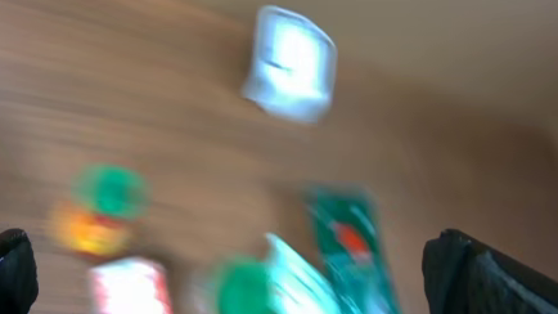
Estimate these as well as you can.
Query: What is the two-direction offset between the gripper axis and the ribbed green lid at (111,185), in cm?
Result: The in-plane displacement from the gripper axis to the ribbed green lid at (111,185) amounts to 14.6 cm to the left and 22.5 cm down.
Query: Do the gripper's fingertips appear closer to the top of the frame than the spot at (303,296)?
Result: Yes.
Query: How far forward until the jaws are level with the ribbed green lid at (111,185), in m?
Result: For the fingertips to be even with the ribbed green lid at (111,185), the arm must advance 0.321 m.
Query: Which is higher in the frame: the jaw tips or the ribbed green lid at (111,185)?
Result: The ribbed green lid at (111,185) is higher in the frame.
